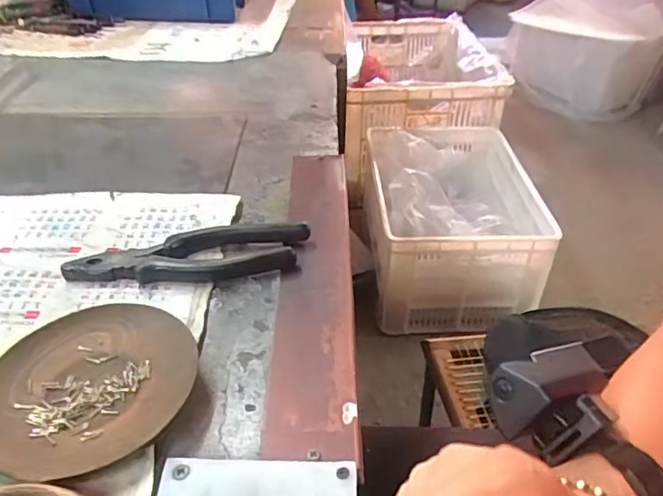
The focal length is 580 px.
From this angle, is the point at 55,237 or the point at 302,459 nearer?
the point at 302,459

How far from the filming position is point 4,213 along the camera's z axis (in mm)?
478

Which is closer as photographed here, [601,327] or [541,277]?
[601,327]

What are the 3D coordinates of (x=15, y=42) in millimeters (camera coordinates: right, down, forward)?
(-464, -303, 848)

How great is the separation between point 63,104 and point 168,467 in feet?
1.715

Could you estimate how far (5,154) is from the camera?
22.32 inches

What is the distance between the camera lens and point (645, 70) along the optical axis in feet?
7.414

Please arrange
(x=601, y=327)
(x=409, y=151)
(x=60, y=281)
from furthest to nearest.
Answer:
(x=409, y=151) → (x=601, y=327) → (x=60, y=281)

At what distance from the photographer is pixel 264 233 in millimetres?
430

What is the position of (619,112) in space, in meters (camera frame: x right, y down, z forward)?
(1.134, -0.532, 2.265)

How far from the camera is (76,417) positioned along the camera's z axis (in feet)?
1.011

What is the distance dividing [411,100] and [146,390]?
51.60 inches

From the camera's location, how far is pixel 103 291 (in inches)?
15.58

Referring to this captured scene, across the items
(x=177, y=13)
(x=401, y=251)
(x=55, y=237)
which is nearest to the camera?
(x=55, y=237)

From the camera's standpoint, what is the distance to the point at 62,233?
0.455 metres

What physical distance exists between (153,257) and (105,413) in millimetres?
123

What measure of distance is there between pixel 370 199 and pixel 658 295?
0.767 m

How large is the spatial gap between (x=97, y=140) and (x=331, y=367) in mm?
377

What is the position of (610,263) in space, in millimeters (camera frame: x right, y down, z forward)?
(772, 44, 1592)

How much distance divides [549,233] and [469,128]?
1.622ft

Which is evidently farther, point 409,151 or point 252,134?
point 409,151

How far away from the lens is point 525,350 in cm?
82.6

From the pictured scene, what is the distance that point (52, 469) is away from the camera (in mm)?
276
